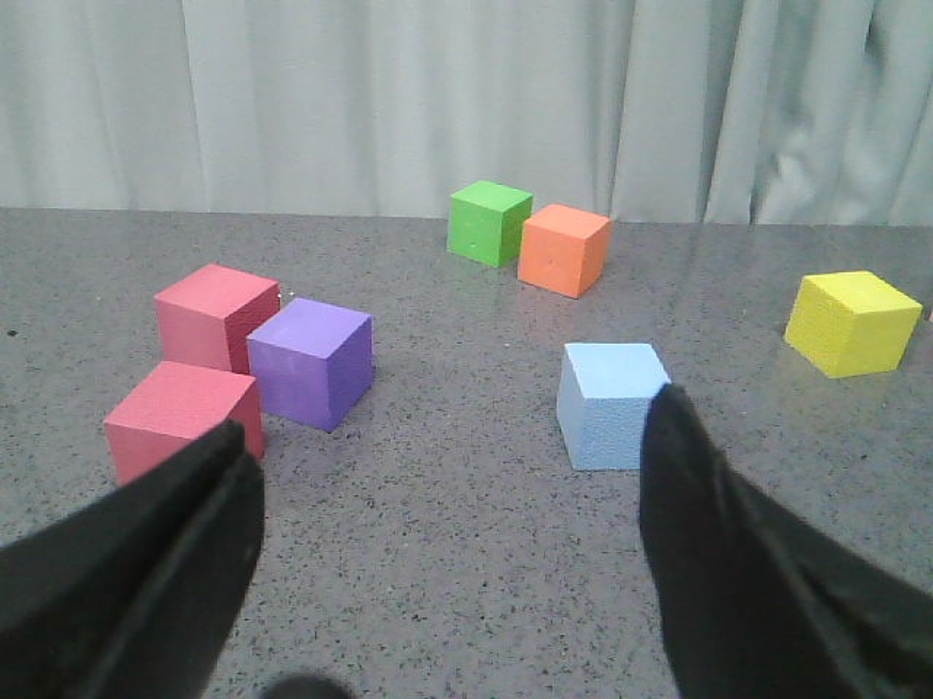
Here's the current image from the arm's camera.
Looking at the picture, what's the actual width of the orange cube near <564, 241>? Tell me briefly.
About 81 millimeters across.
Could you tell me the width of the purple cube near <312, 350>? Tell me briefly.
It measures about 91 millimeters.
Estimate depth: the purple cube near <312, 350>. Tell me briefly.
Roughly 456 millimeters from the viewpoint.
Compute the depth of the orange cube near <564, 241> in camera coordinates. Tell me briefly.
It's roughly 629 millimeters from the lens.
